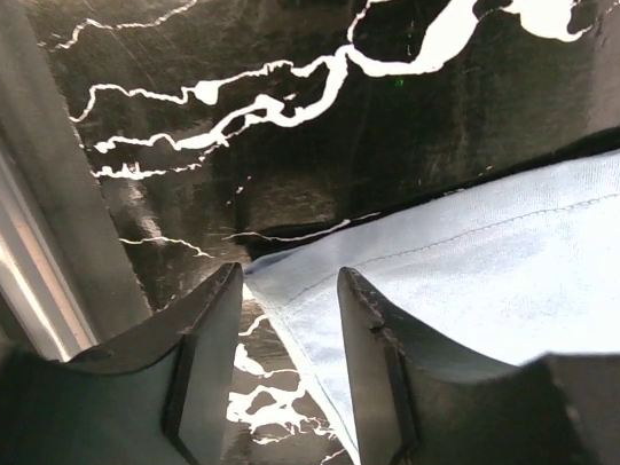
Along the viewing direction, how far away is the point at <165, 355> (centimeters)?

7.6

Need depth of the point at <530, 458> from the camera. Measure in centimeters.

4.1

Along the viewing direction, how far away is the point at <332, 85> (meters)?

0.132

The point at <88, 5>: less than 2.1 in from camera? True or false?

false

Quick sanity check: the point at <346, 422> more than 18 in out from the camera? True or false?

false

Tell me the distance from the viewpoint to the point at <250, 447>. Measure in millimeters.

217

